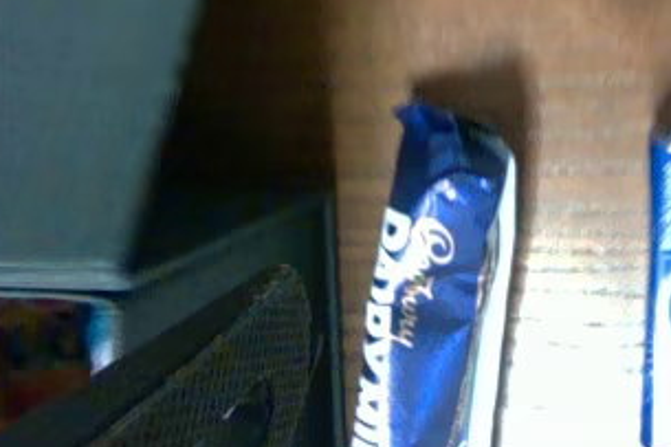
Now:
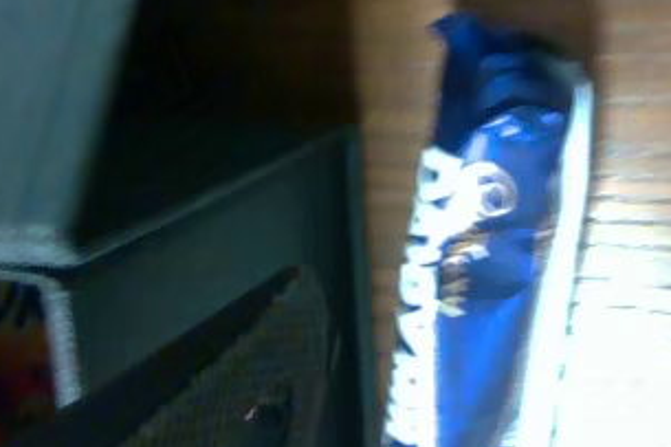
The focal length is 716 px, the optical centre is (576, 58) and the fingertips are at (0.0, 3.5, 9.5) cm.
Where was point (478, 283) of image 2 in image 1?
[427, 318]
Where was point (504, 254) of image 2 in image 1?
[448, 295]
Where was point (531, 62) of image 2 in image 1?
[469, 139]
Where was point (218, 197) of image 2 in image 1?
[224, 245]
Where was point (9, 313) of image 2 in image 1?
[38, 357]
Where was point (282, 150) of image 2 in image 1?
[273, 209]
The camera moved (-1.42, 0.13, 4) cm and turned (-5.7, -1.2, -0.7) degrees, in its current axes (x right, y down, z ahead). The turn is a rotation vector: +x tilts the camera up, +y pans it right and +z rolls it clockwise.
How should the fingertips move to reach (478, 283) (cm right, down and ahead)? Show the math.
Same point in image 1: (427, 318)
Lens distortion: small
Without the rotation = (427, 318) rotated by (5.7, 1.2, 0.7) degrees = (444, 237)
Parallax in y = 237 - 283 = -46 px
Pixels from centre = 237 - 58 = 179 px
Depth = (focal length * move down - pixels from centre * move ahead) / parallax = (716 * 0.13 - 179 * 4) / (-46) = (93.08 - 716) / (-46) = -622.92 / (-46) = 13.5 cm
Right of the camera = (x - centre x) * depth / focal length = (478 - 576) * 13.5 / 716 = -1.8 cm
Down from the camera = (y - centre y) * depth / focal length = (283 - 58) * 13.5 / 716 = 4.2 cm
From the fingertips = (right, down, depth) - fingertips = (-1.8, 4.2, 13.5) - (0.0, 3.5, 9.5) = (-1.8, 0.7, 4.0) cm
Is that point where the fingertips would close? no
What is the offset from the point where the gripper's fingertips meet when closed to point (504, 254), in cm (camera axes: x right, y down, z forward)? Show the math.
Same point in image 1: (448, 295)
Lens distortion: small
Without the rotation = (448, 295) rotated by (5.7, 1.2, 0.7) degrees = (464, 216)
Parallax in x = 464 - 504 = -40 px
Pixels from centre = 464 - 576 = -112 px
Depth = (focal length * move right - pixels from centre * move ahead) / parallax = (716 * (-1.42) - (-112) * 4) / (-40) = (-1016.72 - (-448)) / (-40) = -568.72 / (-40) = 14.2 cm
Right of the camera = (x - centre x) * depth / focal length = (504 - 576) * 14.2 / 716 = -1.4 cm
Down from the camera = (y - centre y) * depth / focal length = (254 - 58) * 14.2 / 716 = 3.9 cm
From the fingertips = (right, down, depth) - fingertips = (-1.4, 3.9, 14.2) - (0.0, 3.5, 9.5) = (-1.4, 0.4, 4.7) cm
Is that point where the fingertips would close? no
